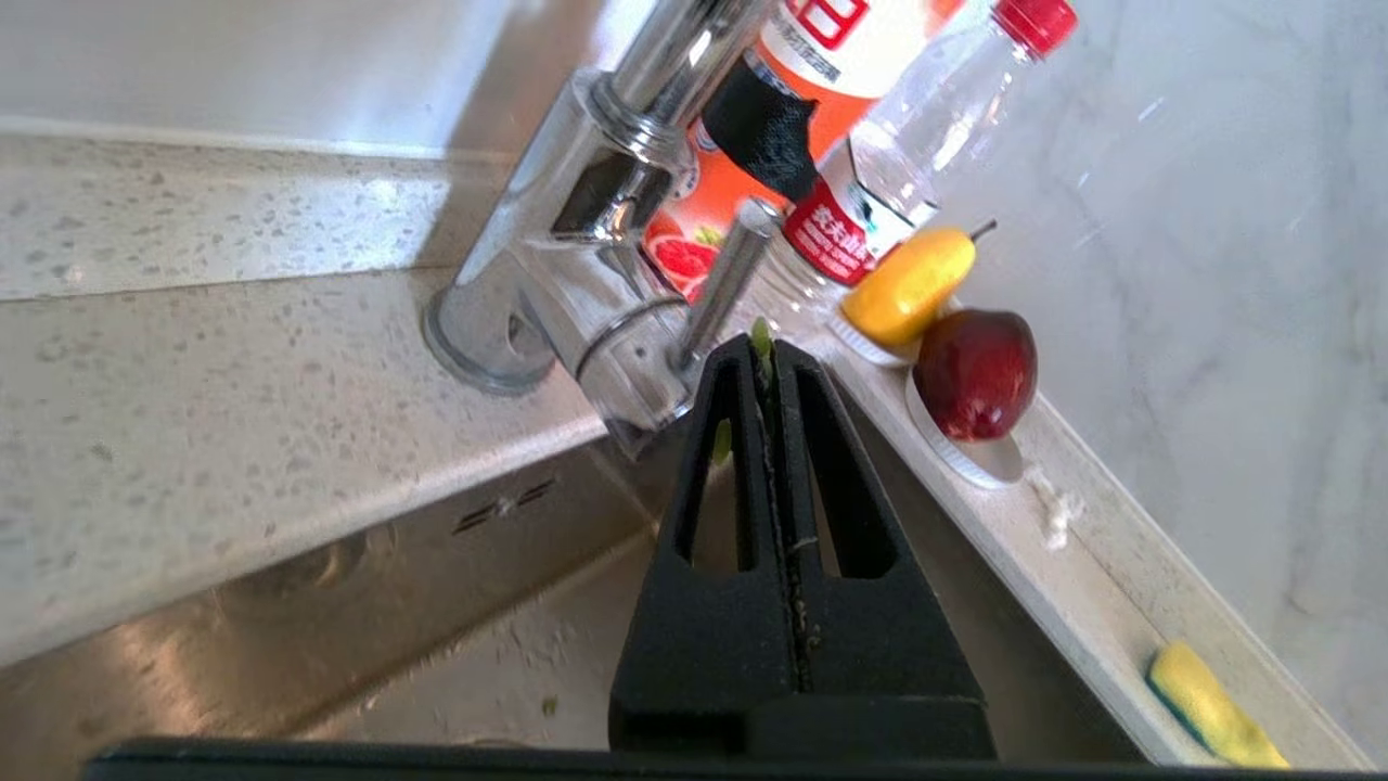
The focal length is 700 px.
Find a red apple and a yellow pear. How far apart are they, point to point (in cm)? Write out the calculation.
Red apple: at (975, 373), depth: about 45.1 cm
Yellow pear: at (909, 285), depth: about 47.8 cm
Gap in the image plane: about 7.0 cm
Depth gap = 47.8 - 45.1 = 2.7 cm
Total distance = sqrt(gap in the image plane^2 + depth gap^2) = sqrt(7.0^2 + 2.7^2) = 7.5 cm
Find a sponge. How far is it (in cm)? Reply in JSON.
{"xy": [1208, 705], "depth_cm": 42.6}
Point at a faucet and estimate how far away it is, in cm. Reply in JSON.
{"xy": [608, 216], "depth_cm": 21.8}
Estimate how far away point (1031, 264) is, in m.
0.498
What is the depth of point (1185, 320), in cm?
45.3
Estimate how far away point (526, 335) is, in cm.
25.2
